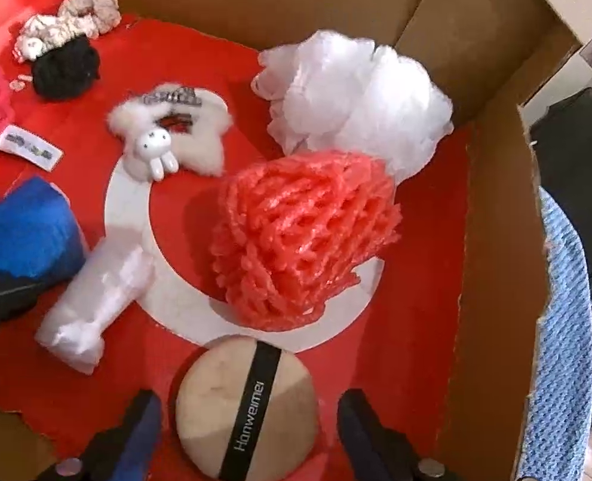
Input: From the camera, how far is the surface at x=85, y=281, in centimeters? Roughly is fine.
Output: Estimated at 11 cm.
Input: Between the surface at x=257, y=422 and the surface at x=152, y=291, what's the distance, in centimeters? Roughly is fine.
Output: It comes to 6 cm.
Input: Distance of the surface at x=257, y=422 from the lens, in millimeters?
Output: It's roughly 115 mm from the lens.
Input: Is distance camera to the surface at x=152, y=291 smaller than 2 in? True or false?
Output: False.
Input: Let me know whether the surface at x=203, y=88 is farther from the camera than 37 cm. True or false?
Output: False.
